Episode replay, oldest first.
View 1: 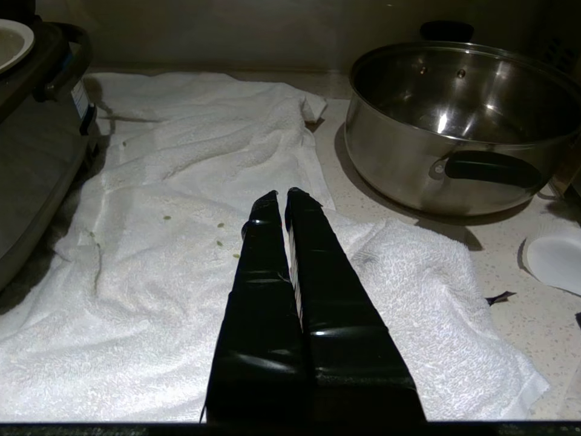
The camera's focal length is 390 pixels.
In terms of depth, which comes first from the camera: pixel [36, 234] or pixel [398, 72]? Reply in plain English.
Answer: Comparing how far pixel [36, 234] and pixel [398, 72] are from the camera, the nearer is pixel [36, 234].
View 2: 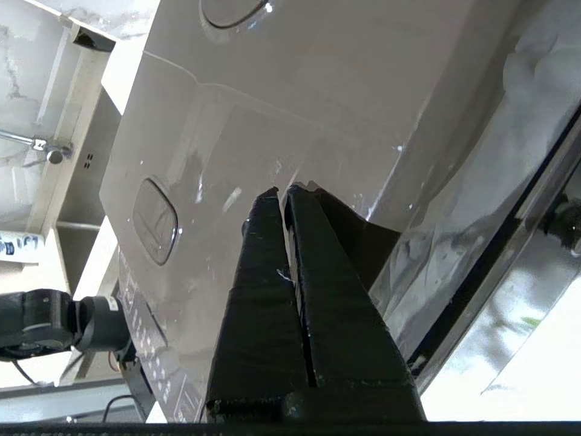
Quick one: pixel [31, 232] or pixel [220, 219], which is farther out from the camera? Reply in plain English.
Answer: Depth comparison of pixel [220, 219] and pixel [31, 232]: the farther is pixel [31, 232].
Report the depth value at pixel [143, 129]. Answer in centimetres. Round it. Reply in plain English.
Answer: The photo places pixel [143, 129] at a depth of 29 cm.
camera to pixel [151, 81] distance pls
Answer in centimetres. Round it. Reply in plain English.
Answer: The z-distance from the camera to pixel [151, 81] is 28 cm.
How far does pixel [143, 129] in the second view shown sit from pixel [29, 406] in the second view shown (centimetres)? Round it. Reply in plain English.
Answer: distance from pixel [29, 406] in the second view shown to pixel [143, 129] in the second view shown is roughly 112 cm
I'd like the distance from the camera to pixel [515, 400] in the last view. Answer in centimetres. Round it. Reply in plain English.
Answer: Pixel [515, 400] in the last view appears at a camera distance of 25 cm.
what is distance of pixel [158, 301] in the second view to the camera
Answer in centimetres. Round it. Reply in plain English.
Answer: Pixel [158, 301] in the second view appears at a camera distance of 25 cm.
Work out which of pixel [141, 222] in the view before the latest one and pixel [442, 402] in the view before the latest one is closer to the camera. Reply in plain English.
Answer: In the comparison between pixel [141, 222] in the view before the latest one and pixel [442, 402] in the view before the latest one, the closer to the camera is pixel [442, 402] in the view before the latest one.
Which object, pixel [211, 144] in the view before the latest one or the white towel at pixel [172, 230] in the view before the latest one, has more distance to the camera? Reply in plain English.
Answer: Of the pair pixel [211, 144] in the view before the latest one and the white towel at pixel [172, 230] in the view before the latest one, the one farther out is pixel [211, 144] in the view before the latest one.
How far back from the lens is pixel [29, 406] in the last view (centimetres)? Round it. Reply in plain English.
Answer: The depth of pixel [29, 406] in the last view is 101 cm.
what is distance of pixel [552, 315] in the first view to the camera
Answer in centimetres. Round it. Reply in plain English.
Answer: Pixel [552, 315] in the first view lies at roughly 36 cm from the camera.
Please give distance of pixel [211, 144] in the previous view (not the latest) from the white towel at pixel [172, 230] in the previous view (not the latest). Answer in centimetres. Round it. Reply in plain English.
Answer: The direct distance between pixel [211, 144] in the previous view (not the latest) and the white towel at pixel [172, 230] in the previous view (not the latest) works out to 15 cm.
